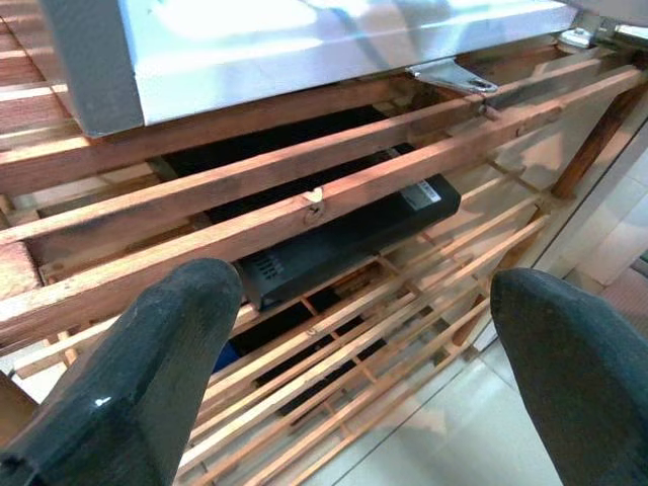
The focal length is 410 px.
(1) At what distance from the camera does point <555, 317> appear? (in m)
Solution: 0.08m
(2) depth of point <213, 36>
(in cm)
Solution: 16cm
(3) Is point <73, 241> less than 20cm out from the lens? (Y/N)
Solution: Y
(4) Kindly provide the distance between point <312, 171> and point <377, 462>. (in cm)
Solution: 70cm
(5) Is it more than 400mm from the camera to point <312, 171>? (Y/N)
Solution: N
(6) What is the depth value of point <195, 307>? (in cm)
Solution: 8cm
